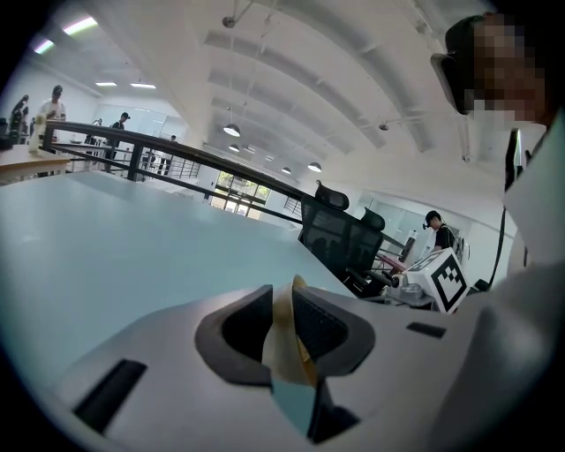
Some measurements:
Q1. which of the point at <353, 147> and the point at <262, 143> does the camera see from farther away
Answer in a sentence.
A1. The point at <262, 143> sits farther back.

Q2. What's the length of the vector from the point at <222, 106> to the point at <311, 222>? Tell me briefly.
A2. Estimated: 6.12 meters.

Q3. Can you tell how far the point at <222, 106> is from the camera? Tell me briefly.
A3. About 4.02 meters from the camera.

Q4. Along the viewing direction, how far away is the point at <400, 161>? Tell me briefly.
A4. 3.33 meters.

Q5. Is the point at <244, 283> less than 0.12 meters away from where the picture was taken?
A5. no

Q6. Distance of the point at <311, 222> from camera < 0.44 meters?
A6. no

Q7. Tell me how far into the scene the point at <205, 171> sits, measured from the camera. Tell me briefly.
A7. 7.26 meters, roughly.

